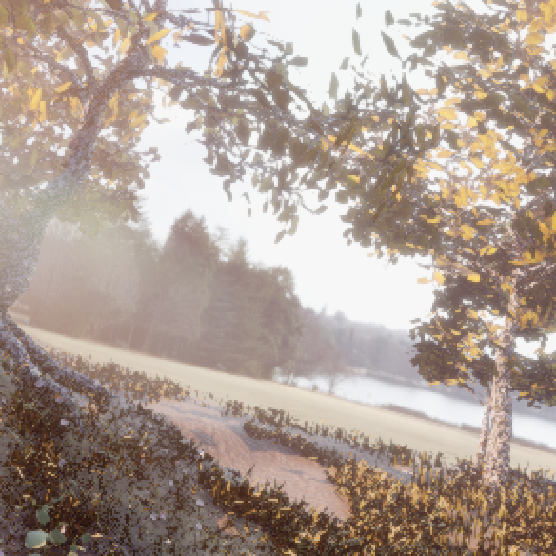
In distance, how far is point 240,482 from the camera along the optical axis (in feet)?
71.8

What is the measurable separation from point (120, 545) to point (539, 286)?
29.0m

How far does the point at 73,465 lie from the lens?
17368mm

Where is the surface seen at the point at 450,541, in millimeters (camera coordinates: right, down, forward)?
(6227, 9870, 24747)

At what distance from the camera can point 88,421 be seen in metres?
19.3

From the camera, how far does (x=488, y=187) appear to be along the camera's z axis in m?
31.3

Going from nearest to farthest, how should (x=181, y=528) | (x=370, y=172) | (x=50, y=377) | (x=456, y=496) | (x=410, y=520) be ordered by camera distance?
(x=181, y=528) < (x=50, y=377) < (x=410, y=520) < (x=456, y=496) < (x=370, y=172)

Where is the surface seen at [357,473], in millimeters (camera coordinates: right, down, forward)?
(3922, 10417, 34395)

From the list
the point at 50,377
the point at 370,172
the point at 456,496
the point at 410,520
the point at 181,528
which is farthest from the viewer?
the point at 370,172

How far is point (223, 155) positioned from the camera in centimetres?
3212

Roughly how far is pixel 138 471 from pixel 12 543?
401cm

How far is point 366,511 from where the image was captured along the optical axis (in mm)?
26655

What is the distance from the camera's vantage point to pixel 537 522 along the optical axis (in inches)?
1208

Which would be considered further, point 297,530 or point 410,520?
point 410,520

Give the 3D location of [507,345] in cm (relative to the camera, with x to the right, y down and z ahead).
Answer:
(1264, 371, 3708)

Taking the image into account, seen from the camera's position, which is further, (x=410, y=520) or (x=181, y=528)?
(x=410, y=520)

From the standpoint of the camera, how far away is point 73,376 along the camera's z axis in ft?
72.9

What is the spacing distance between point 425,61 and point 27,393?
29135mm

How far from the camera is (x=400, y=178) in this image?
18.3 meters

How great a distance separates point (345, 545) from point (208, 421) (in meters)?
19.8

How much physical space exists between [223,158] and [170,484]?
18.5 m

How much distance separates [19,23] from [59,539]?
14039 millimetres

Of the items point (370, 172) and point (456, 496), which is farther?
point (370, 172)
